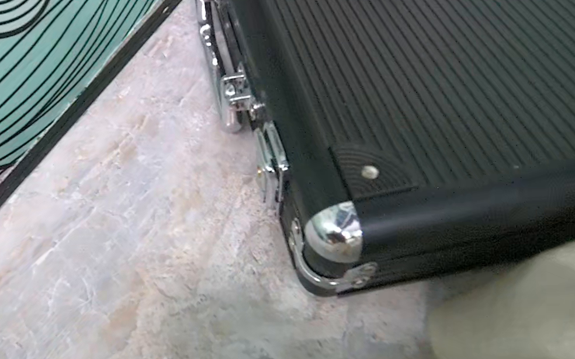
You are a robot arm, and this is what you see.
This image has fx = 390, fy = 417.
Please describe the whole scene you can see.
A black hard case with a ridged lid, silver latches and a shiny metal corner rests on a pale, marble-patterned surface. At the upper left is part of a green item with curved black lines and a dark edge. A blurry, pale beige shape fills the lower right corner.
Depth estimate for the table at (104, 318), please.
17.6 cm.
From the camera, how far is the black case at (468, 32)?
20.1 cm.
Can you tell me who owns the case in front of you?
I can't tell who owns it from this photo.
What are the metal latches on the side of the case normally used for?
They are normally used to hold the lid of the case shut.
